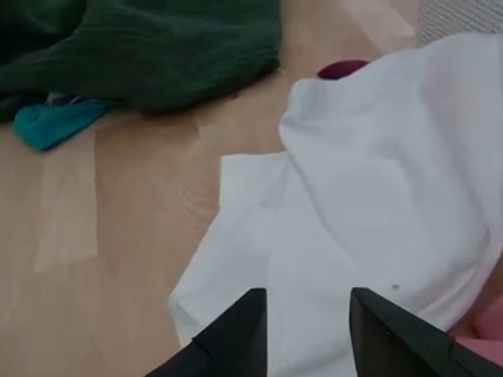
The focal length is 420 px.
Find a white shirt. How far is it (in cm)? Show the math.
Location: (368, 207)
Edge pixels: (278, 126), (467, 308)
Size in the image = sqrt((467 - 278)^2 + (308 - 126)^2) = 262 px
Real size ≈ 14.1 cm
Depth = focal length * real size / size in the image = 420 * 14.1 / 262 = 22.6 cm
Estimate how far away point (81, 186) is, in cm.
32.1
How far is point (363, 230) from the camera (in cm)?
21.3
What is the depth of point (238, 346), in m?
0.073
